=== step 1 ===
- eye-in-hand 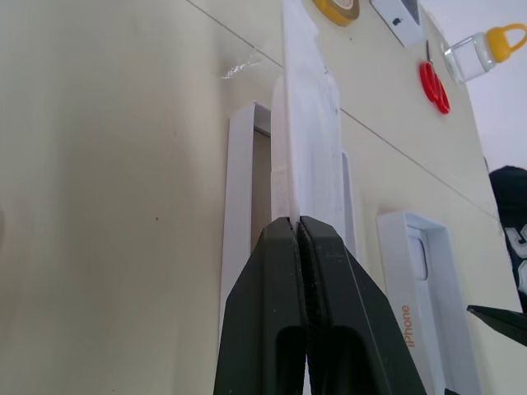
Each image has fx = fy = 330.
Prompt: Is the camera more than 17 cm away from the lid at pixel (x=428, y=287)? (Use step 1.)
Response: yes

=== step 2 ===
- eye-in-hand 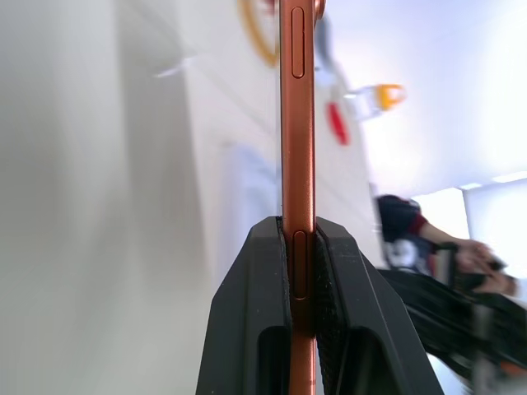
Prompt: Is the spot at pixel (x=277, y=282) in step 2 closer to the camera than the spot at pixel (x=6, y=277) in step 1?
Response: yes

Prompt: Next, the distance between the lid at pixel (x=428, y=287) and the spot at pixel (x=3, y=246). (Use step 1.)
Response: about 33.5 cm

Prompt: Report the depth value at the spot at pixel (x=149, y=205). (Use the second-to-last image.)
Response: about 14.8 cm

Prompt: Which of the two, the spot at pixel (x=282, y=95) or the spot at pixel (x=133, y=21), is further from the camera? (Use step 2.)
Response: the spot at pixel (x=133, y=21)

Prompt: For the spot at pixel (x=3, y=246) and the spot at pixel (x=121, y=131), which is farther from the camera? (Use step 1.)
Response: the spot at pixel (x=121, y=131)

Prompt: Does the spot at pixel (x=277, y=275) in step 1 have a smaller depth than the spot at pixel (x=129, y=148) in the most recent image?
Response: yes

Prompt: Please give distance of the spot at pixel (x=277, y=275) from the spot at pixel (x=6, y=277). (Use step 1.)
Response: about 9.7 cm

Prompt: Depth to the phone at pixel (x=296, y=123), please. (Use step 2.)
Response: about 8.5 cm

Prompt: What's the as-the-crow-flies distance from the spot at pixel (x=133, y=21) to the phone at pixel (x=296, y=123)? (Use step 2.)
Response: about 20.4 cm

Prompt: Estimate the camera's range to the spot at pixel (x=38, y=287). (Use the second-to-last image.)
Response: about 11.2 cm

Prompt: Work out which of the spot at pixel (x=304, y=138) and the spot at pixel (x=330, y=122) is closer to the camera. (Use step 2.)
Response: the spot at pixel (x=304, y=138)

